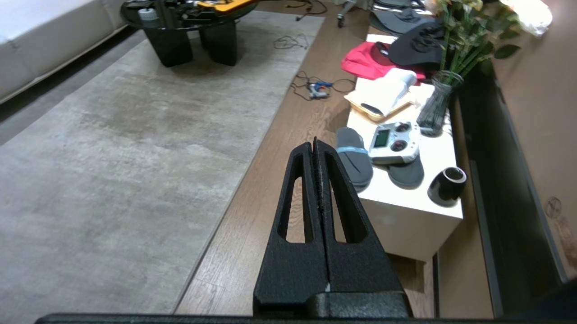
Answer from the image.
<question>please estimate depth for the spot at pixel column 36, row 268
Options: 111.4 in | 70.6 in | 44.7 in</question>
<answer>44.7 in</answer>
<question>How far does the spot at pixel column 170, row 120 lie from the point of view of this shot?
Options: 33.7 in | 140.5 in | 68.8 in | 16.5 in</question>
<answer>68.8 in</answer>
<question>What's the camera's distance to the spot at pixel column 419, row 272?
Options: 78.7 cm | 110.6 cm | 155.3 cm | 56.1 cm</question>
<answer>110.6 cm</answer>
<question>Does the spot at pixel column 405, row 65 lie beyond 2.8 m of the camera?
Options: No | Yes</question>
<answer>No</answer>
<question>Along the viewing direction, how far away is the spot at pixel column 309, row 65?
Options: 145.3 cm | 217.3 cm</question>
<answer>217.3 cm</answer>
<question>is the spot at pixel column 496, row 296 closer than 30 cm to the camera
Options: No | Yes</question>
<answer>No</answer>
